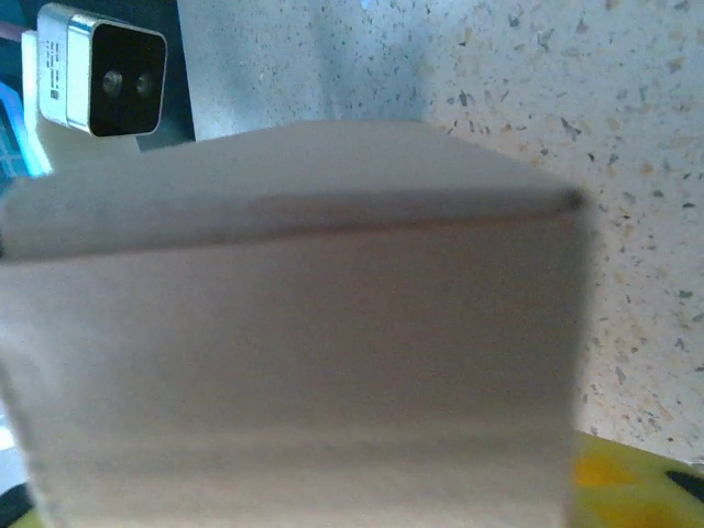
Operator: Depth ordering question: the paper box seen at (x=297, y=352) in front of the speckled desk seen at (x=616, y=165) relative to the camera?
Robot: yep
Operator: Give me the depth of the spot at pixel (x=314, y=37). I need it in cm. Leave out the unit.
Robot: 22.0
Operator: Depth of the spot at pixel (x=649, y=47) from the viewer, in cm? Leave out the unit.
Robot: 8.8
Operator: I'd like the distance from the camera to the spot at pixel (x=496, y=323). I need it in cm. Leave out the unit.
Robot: 4.8
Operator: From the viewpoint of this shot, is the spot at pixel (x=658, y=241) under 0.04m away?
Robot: nope
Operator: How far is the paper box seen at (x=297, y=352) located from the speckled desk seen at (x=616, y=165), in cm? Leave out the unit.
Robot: 9.0
